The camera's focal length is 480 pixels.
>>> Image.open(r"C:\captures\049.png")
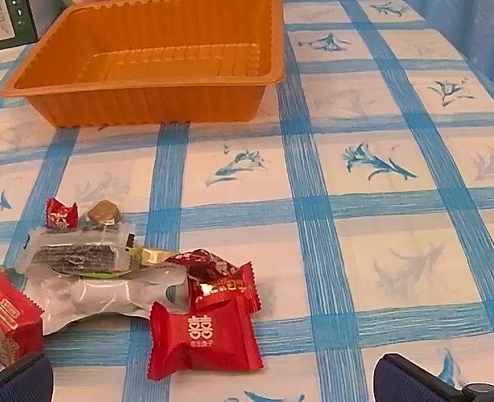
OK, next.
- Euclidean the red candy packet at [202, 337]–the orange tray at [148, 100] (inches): 10.1
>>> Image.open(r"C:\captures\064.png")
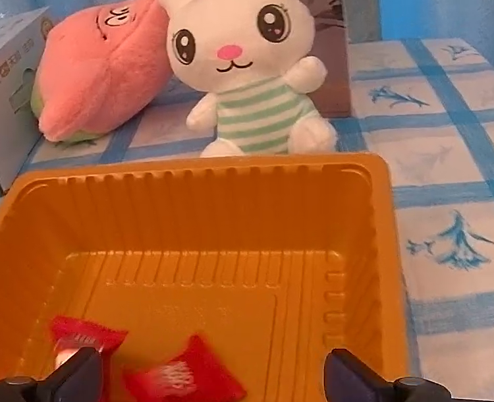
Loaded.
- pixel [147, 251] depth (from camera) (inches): 14.5
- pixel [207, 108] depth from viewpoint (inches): 16.1
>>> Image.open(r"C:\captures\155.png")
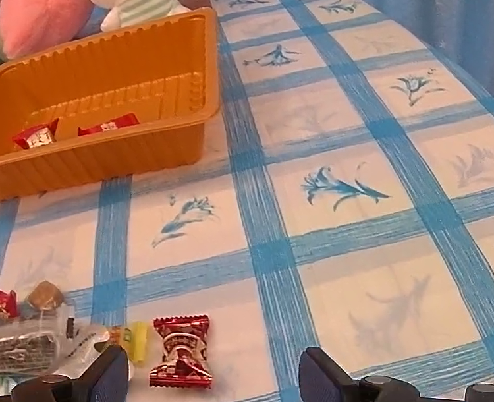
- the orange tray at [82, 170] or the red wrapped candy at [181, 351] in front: red wrapped candy
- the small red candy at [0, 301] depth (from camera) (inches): 12.6
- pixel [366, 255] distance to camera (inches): 12.6
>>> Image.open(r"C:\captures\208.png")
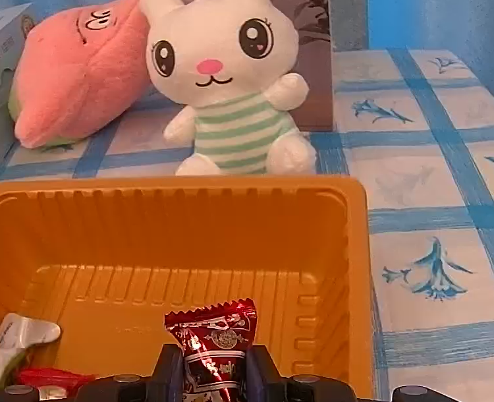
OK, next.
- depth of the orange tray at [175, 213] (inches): 12.9
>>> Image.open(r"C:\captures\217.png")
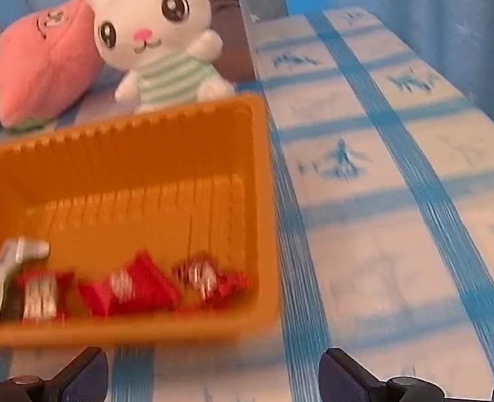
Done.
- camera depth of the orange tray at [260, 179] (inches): 13.0
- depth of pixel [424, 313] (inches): 12.0
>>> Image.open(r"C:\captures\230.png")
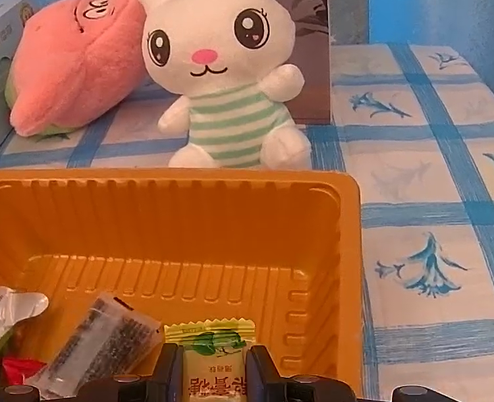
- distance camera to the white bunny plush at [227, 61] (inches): 14.0
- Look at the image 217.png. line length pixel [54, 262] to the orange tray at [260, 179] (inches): 7.7
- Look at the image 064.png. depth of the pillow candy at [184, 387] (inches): 9.9
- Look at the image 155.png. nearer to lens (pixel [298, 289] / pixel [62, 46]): pixel [298, 289]
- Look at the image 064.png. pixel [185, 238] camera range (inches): 14.1
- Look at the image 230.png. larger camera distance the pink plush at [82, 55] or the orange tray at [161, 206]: pink plush
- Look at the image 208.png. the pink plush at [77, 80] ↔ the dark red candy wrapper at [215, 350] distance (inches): 14.9
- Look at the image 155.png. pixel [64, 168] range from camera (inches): 16.2
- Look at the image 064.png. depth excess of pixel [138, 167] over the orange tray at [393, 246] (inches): 3.4
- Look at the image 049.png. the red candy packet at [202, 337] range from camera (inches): 10.9
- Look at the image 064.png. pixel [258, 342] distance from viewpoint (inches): 11.7
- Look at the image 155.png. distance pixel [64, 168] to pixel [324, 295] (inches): 9.9
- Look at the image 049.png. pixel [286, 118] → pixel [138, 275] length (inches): 9.3
